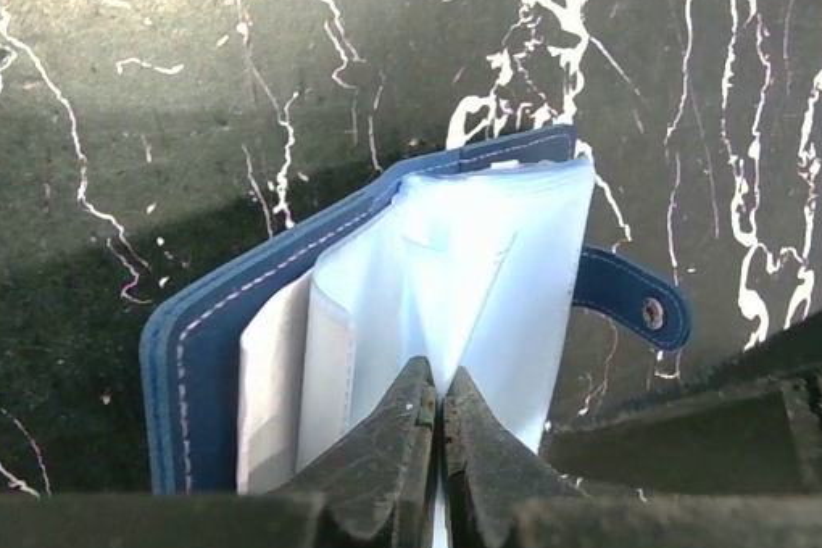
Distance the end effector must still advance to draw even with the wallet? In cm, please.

2.4 centimetres.

